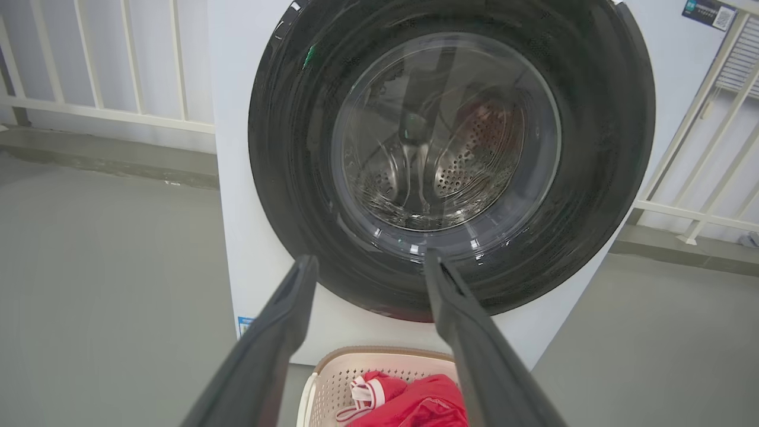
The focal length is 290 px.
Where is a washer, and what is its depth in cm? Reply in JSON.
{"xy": [436, 122], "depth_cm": 36.3}
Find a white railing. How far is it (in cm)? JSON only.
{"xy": [56, 105], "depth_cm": 97.1}
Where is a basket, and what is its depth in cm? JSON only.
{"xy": [407, 363], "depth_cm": 46.9}
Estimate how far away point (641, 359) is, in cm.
67.5
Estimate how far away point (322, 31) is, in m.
0.270
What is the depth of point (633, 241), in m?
1.005
